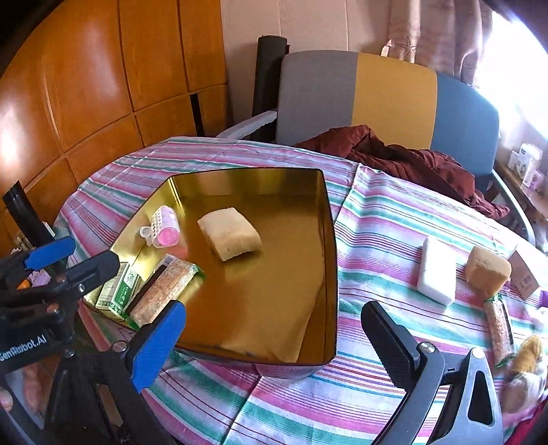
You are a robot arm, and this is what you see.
Input: Nearer to camera: pixel (x=301, y=340), or pixel (x=210, y=247)?
A: pixel (x=210, y=247)
B: pixel (x=301, y=340)
Output: B
Input: Nearer to camera: pixel (x=364, y=353), or pixel (x=334, y=68)?
A: pixel (x=334, y=68)
B: pixel (x=364, y=353)
Output: B
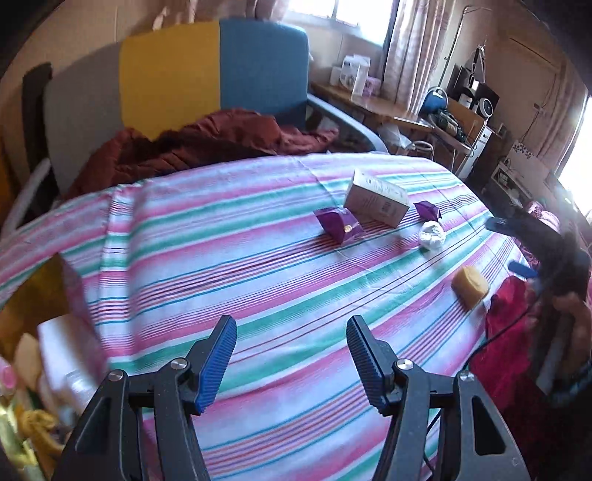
Input: Nearer to camera: pixel (x=463, y=367), or pixel (x=181, y=102)?
A: pixel (x=181, y=102)
B: pixel (x=463, y=367)
Output: B
Input: Nearer to camera: pixel (x=464, y=123), or pixel (x=211, y=209)?
A: pixel (x=464, y=123)
B: pixel (x=211, y=209)
Output: B
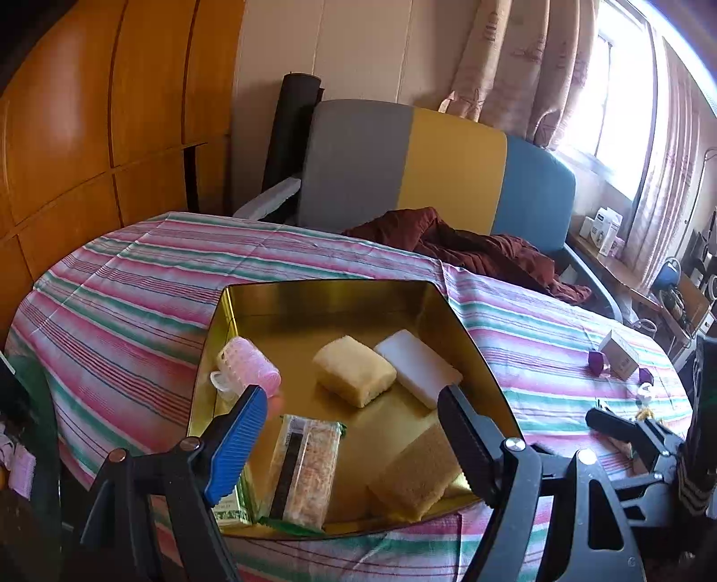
Input: Nearer to camera: pixel (x=332, y=508), or pixel (x=408, y=404)?
A: pixel (x=332, y=508)
B: pixel (x=408, y=404)
Output: A
Input: Nearer to camera: pixel (x=265, y=134), or pixel (x=284, y=386)?
A: pixel (x=265, y=134)
B: pixel (x=284, y=386)
Output: B
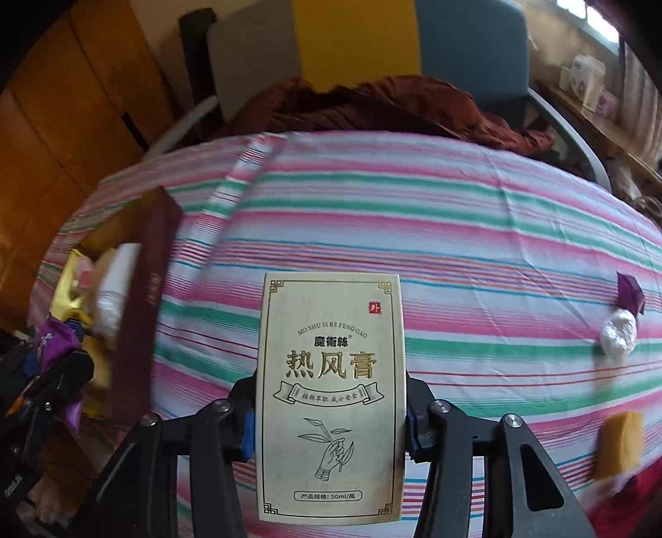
Input: Nearer to camera: pixel (x=496, y=255), or pixel (x=465, y=97)?
A: pixel (x=465, y=97)
B: pixel (x=496, y=255)
Output: B
Input: Nearer to camera: pixel (x=140, y=354), or pixel (x=427, y=392)?
A: pixel (x=140, y=354)
B: pixel (x=427, y=392)
Output: B
